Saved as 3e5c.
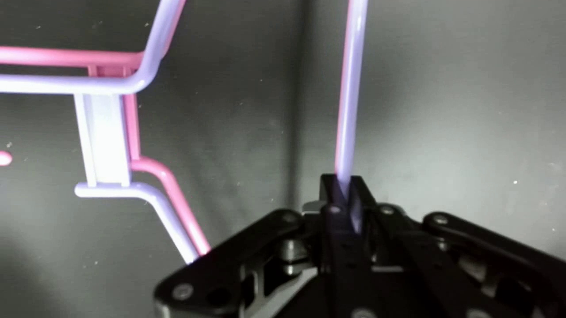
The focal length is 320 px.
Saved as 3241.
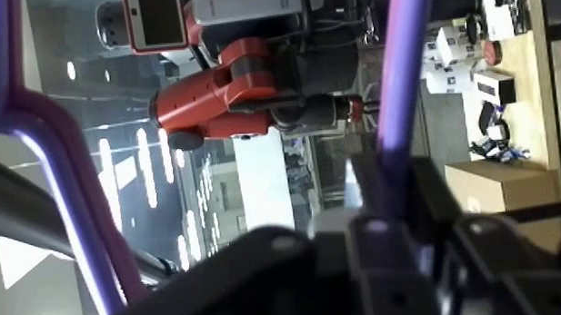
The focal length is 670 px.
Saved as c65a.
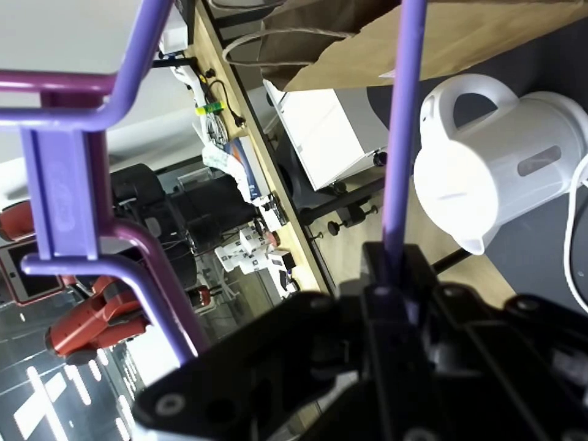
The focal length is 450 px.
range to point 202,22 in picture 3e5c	0.21 metres
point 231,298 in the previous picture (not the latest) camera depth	0.11 metres
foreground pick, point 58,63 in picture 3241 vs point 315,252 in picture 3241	point 315,252 in picture 3241
